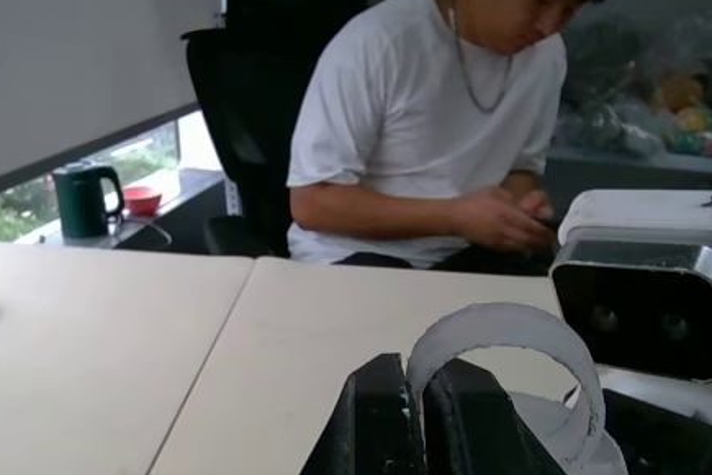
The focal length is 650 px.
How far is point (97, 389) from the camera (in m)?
0.476
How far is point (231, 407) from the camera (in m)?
0.467
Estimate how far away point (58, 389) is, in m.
0.473
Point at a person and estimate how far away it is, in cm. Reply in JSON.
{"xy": [428, 110], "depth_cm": 97.1}
